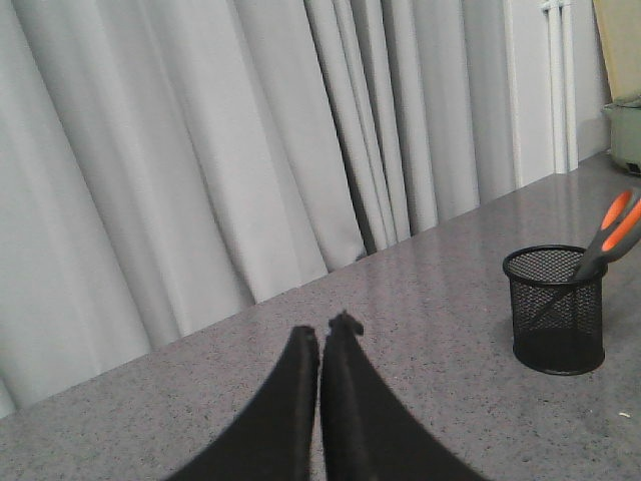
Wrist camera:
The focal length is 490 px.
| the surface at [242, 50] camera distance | 64 centimetres. |
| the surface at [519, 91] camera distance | 98 centimetres. |
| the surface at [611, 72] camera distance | 106 centimetres. |
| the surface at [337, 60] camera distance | 75 centimetres. |
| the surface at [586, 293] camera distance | 44 centimetres. |
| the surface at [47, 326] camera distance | 57 centimetres. |
